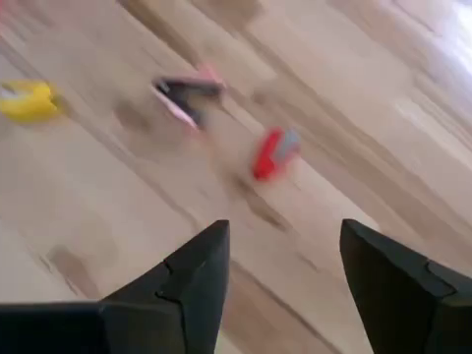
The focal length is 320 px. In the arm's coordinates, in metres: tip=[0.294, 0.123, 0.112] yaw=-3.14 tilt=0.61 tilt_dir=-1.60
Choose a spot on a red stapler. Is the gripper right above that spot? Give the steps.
Red stapler: at (273, 155)
Going straight down, the gripper lands at: (269, 248)
Error right in the image: about 0.002 m
Error up in the image: about 0.067 m
Image right, in the arm's axes = (cos(yaw), sin(yaw)) = (cos(-3.14), sin(-3.14)) = (-1.000, -0.002)
Image up, in the arm's axes = (-sin(yaw), cos(yaw)) = (0.002, -1.000)
Move = error right * image right + error up * image up = 0.002 * (-1.000, -0.002) + 0.067 * (0.002, -1.000) = (-0.002, -0.067) m
New position = tip + move = (0.294, 0.123) + (-0.002, -0.067) = (0.292, 0.056) m
Distance to move = sqrt((-0.002)^2 + (-0.067)^2) = 0.067 m
Lined up (within 0.02 m)? 0.067 >= 0.02, so no
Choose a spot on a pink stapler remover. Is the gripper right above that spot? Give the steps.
Pink stapler remover: at (188, 93)
Going straight down, the gripper lands at: (269, 248)
Error right in the image: about -0.066 m
Error up in the image: about 0.123 m
Image right, in the arm's axes = (cos(yaw), sin(yaw)) = (cos(-3.14), sin(-3.14)) = (-1.000, -0.002)
Image up, in the arm's axes = (-sin(yaw), cos(yaw)) = (0.002, -1.000)
Move = error right * image right + error up * image up = -0.066 * (-1.000, -0.002) + 0.123 * (0.002, -1.000) = (0.066, -0.123) m
New position = tip + move = (0.294, 0.123) + (0.066, -0.123) = (0.360, 0.000) m
Distance to move = sqrt(0.066^2 + (-0.123)^2) = 0.140 m
Lined up (within 0.02 m)? 0.140 >= 0.02, so no
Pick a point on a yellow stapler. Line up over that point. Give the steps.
Yellow stapler: at (27, 100)
Going straight down, the gripper lands at: (269, 248)
Error right in the image: about -0.179 m
Error up in the image: about 0.104 m
Image right, in the arm's axes = (cos(yaw), sin(yaw)) = (cos(-3.14), sin(-3.14)) = (-1.000, -0.002)
Image up, in the arm's axes = (-sin(yaw), cos(yaw)) = (0.002, -1.000)
Move = error right * image right + error up * image up = -0.179 * (-1.000, -0.002) + 0.104 * (0.002, -1.000) = (0.179, -0.104) m
New position = tip + move = (0.294, 0.123) + (0.179, -0.104) = (0.473, 0.019) m
Distance to move = sqrt(0.179^2 + (-0.104)^2) = 0.207 m
Lined up already (within 0.02 m)? 0.207 >= 0.02, so no
